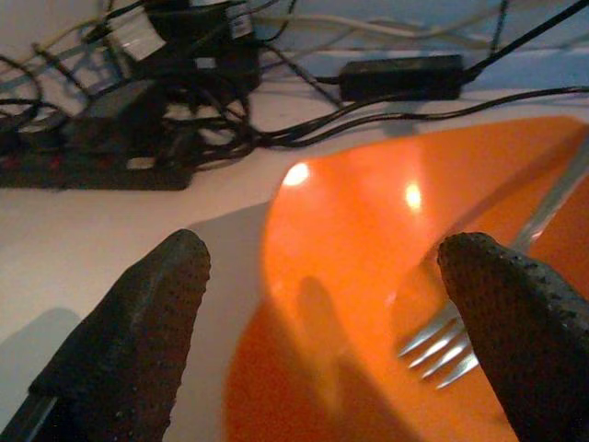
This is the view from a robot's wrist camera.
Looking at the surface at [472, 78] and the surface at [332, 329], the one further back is the surface at [472, 78].
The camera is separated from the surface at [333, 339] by 0.15 m.
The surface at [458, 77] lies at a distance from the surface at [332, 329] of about 0.34 m.
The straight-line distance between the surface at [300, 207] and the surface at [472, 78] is 0.31 m.
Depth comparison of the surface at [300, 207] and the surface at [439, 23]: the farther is the surface at [439, 23].
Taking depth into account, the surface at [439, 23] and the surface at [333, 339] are 0.39 m apart.
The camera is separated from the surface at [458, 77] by 0.39 m.
